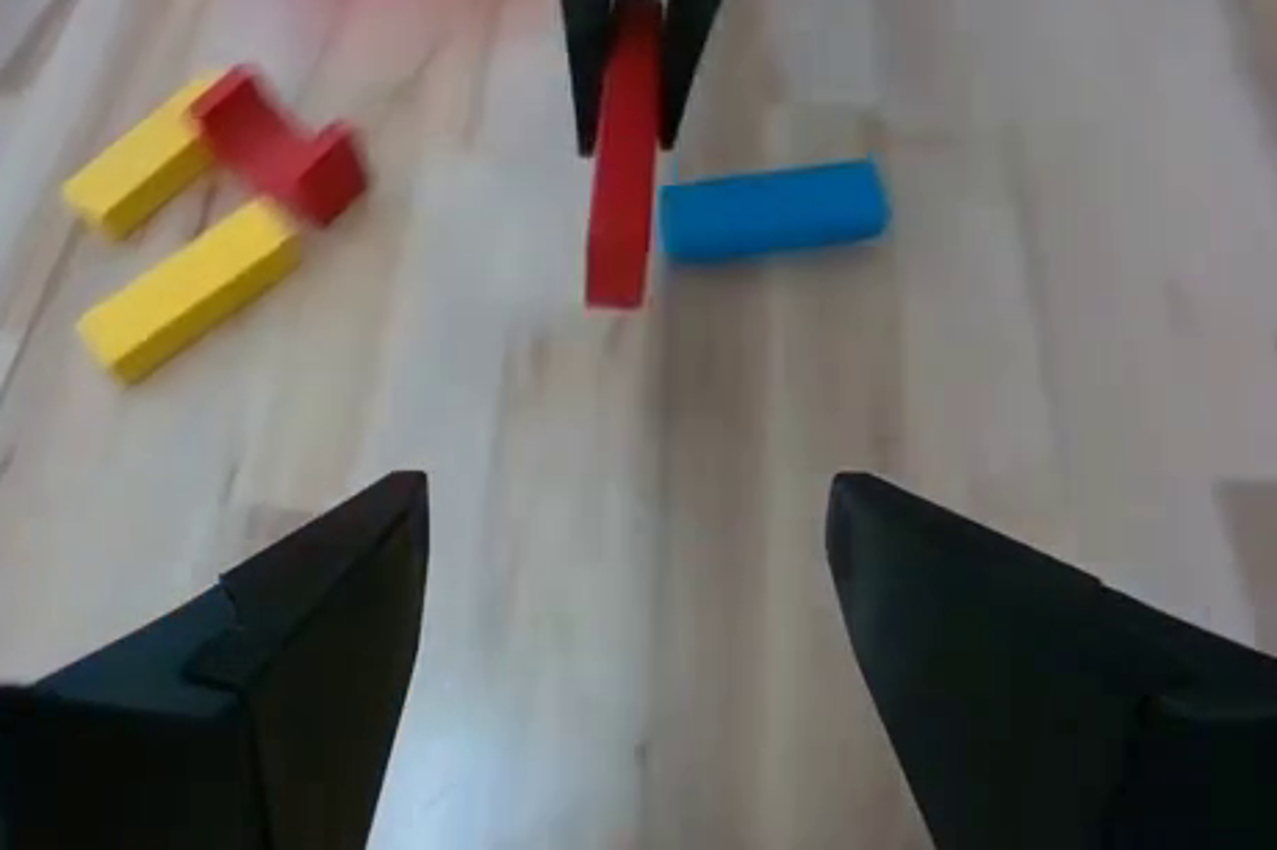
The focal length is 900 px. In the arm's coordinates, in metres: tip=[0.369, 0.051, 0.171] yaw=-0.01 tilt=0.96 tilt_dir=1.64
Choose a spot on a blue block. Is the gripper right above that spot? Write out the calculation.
Blue block: at (771, 211)
Going straight down, the gripper lands at: (664, 766)
Offset right in the picture ≈ 0.049 m
Offset up in the picture ≈ 0.170 m
Picture right, in the arm's axes = (cos(yaw), sin(yaw)) = (cos(-0.01), sin(-0.01)) = (1.000, -0.010)
Picture up, in the arm's axes = (-sin(yaw), cos(yaw)) = (0.010, 1.000)
Move = offset right × picture right + offset up × picture up = 0.049 × (1.000, -0.010) + 0.170 × (0.010, 1.000) = (0.051, 0.170) m
New position = tip + move = (0.369, 0.051) + (0.051, 0.170) = (0.420, 0.221) m
Length of the move = √(0.051² + 0.170²) = 0.177 m
Lined up (within 0.02 m)? 0.177 ≥ 0.02, so no
